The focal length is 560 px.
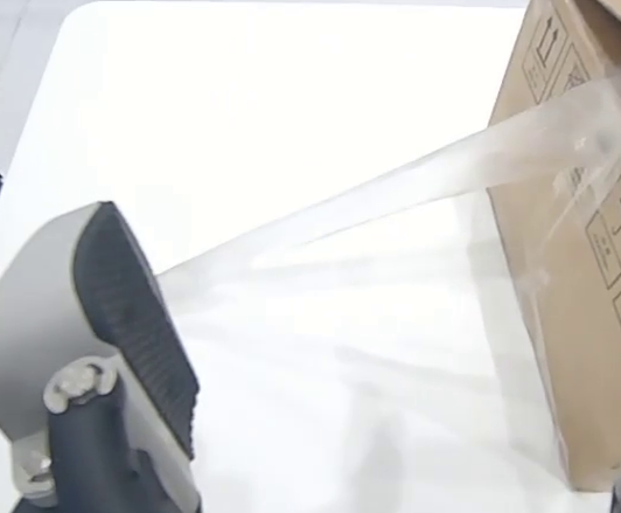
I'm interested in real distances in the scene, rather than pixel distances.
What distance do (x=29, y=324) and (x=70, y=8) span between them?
5.496 feet

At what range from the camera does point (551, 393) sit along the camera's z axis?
294 millimetres

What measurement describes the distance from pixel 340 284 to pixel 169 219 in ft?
0.403

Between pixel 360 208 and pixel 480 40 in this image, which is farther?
pixel 480 40

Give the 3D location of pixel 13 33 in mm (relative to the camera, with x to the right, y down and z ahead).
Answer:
(-746, -561, 1455)

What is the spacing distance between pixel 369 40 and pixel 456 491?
0.368 meters

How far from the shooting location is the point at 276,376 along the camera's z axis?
326 millimetres

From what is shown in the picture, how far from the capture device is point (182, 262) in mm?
363

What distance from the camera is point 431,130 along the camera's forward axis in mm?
422

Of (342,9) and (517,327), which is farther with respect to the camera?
(342,9)

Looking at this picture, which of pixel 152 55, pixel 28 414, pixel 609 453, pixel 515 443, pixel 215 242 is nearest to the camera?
pixel 28 414

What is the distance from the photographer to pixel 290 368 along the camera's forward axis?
32.8 centimetres

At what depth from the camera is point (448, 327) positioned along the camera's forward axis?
33.6 cm

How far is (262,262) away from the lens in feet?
1.195

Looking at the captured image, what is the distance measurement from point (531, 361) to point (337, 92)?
0.255m

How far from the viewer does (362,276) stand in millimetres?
358

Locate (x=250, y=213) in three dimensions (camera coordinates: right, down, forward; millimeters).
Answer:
(-39, -29, 385)

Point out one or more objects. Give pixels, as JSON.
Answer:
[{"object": "clear tape strip", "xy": [378, 184]}]
